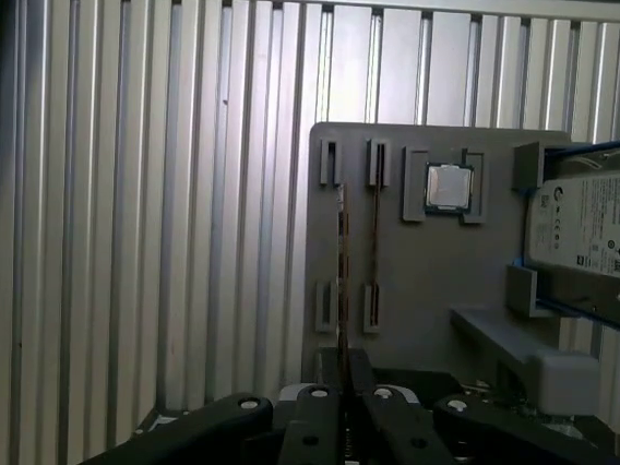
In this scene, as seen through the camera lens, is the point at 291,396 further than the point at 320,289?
No

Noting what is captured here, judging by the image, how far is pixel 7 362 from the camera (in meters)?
0.350

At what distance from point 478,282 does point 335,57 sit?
209mm

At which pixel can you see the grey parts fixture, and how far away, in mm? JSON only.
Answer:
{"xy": [430, 277], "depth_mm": 337}

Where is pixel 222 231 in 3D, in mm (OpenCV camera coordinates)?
(-70, 0, 344)

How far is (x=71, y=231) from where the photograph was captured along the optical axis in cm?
34.6

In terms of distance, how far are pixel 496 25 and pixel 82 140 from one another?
338 millimetres

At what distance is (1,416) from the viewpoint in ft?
1.159

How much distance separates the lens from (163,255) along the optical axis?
0.345 metres

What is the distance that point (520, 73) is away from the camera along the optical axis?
13.31 inches

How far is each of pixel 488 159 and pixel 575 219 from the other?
0.078 meters

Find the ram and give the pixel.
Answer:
(342, 277)

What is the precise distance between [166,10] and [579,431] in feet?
1.345

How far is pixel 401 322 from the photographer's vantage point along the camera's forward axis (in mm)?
339

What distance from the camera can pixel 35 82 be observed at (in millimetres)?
336

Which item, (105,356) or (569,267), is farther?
(105,356)

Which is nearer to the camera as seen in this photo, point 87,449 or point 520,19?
point 520,19

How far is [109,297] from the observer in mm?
346

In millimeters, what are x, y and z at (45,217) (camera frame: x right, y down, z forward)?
(-213, -12, 344)
